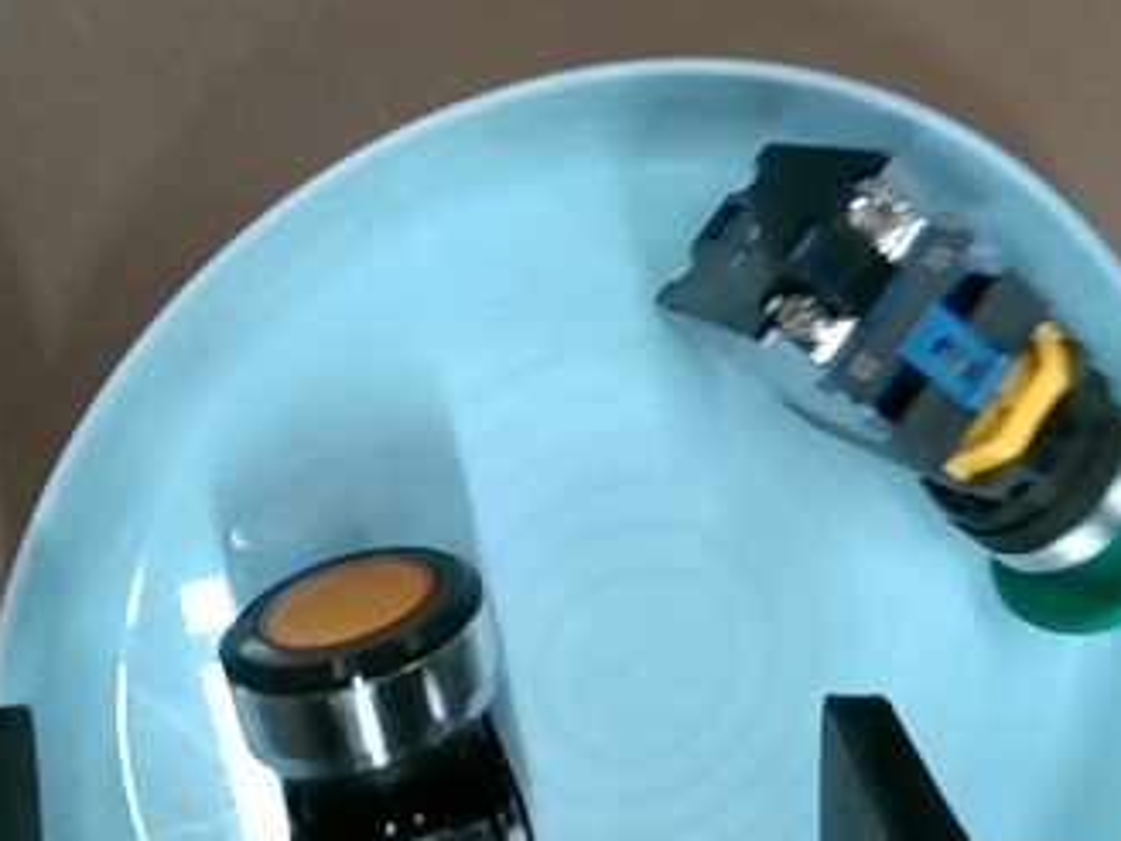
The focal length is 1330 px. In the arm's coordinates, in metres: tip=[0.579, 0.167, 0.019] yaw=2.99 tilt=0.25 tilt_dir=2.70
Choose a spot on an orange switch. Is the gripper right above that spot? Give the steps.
Orange switch: pixel (387, 729)
Where the gripper would land: (436, 727)
Error right in the image: about -0.006 m
Error up in the image: about 0.002 m
Image right, in the arm's axes = (cos(yaw), sin(yaw)) = (cos(2.99), sin(2.99)) = (-0.989, 0.151)
Image up, in the arm's axes = (-sin(yaw), cos(yaw)) = (-0.151, -0.989)
Move = error right * image right + error up * image up = -0.006 * (-0.989, 0.151) + 0.002 * (-0.151, -0.989) = (0.006, -0.003) m
Target = tip + move = (0.579, 0.167) + (0.006, -0.003) = (0.585, 0.164) m
Distance to move = sqrt(0.006^2 + (-0.003)^2) = 0.007 m
Lined up (within 0.02 m)? 0.007 < 0.02, so yes
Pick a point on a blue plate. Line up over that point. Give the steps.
Blue plate: pixel (582, 388)
Where the gripper would land: (436, 727)
Error right in the image: about 0.028 m
Error up in the image: about 0.033 m
Image right, in the arm's axes = (cos(yaw), sin(yaw)) = (cos(2.99), sin(2.99)) = (-0.989, 0.151)
Image up, in the arm's axes = (-sin(yaw), cos(yaw)) = (-0.151, -0.989)
Move = error right * image right + error up * image up = 0.028 * (-0.989, 0.151) + 0.033 * (-0.151, -0.989) = (-0.033, -0.028) m
Target = tip + move = (0.579, 0.167) + (-0.033, -0.028) = (0.546, 0.139) m
Distance to move = sqrt((-0.033)^2 + (-0.028)^2) = 0.043 m
Already lined up (within 0.02 m)? 0.043 >= 0.02, so no
